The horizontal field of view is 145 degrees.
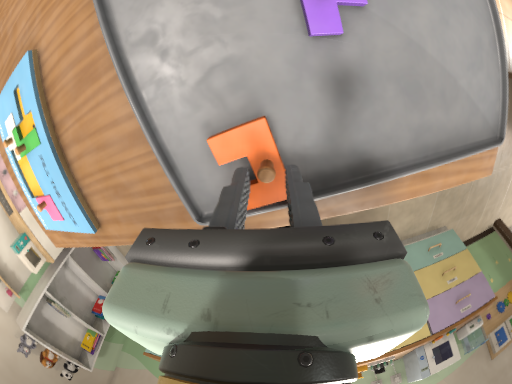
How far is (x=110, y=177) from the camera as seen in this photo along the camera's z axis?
217 mm

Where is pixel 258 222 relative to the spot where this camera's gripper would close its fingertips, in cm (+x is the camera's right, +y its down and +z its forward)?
(-0.6, 4.8, 7.4)

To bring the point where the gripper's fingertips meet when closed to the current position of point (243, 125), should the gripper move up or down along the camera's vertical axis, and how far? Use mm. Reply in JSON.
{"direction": "up", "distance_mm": 43}

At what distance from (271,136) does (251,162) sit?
1.18 inches

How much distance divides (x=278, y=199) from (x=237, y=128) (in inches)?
3.15

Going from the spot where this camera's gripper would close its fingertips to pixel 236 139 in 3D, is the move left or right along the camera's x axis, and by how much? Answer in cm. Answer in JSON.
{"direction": "left", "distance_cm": 2.6}

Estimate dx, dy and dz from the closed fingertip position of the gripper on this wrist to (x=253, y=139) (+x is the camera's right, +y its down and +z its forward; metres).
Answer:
(-0.011, -0.032, 0.005)

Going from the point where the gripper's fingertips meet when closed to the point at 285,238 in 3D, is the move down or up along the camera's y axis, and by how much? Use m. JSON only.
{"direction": "down", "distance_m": 0.029}

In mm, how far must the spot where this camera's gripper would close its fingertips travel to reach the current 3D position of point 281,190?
36

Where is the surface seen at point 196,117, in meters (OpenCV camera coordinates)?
(-0.054, -0.067, 0.169)

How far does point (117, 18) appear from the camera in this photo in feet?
0.362

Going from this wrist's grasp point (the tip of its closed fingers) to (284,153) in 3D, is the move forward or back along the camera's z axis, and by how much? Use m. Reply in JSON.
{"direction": "forward", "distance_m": 0.020}

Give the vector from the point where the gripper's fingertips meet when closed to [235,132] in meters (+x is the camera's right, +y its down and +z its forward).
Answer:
(-0.026, -0.038, 0.002)

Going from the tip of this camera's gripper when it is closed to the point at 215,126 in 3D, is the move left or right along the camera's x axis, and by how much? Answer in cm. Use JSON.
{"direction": "left", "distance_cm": 4.6}

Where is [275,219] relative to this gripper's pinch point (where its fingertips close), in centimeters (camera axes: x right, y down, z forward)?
(1.3, 4.4, 7.0)

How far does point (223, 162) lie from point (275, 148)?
49 mm

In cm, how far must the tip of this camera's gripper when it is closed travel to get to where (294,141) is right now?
4.4

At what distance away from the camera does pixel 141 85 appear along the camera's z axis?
152 mm

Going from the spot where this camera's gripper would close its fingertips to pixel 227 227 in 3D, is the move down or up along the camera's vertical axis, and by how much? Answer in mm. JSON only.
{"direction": "down", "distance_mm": 30}

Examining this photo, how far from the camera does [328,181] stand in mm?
196
